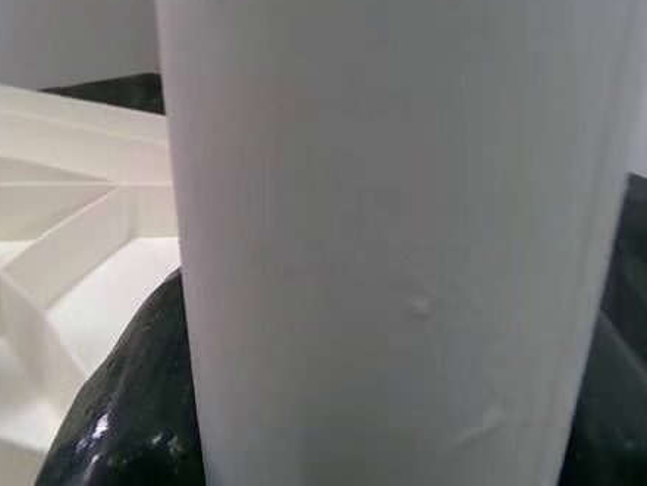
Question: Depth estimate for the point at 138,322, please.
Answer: Somewhere near 6.9cm.

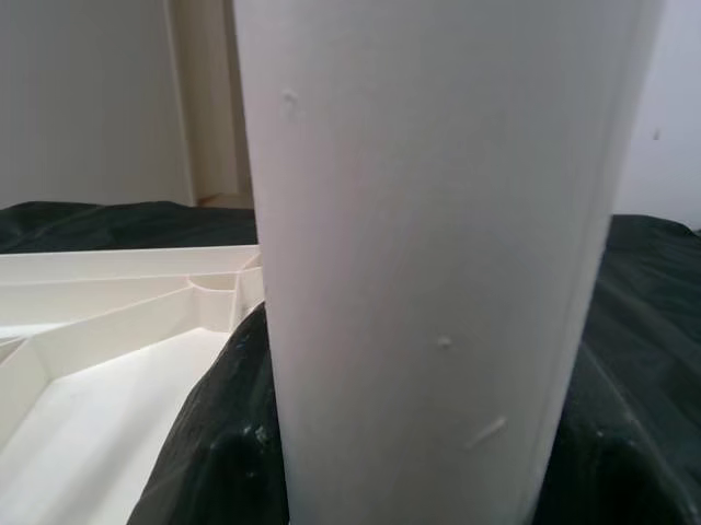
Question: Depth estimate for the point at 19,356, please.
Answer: Somewhere near 22.7cm.

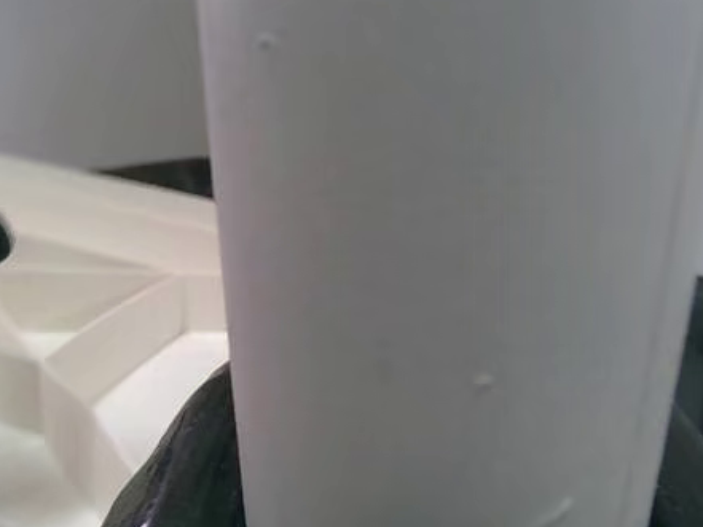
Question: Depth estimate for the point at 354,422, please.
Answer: Somewhere near 5.2cm.

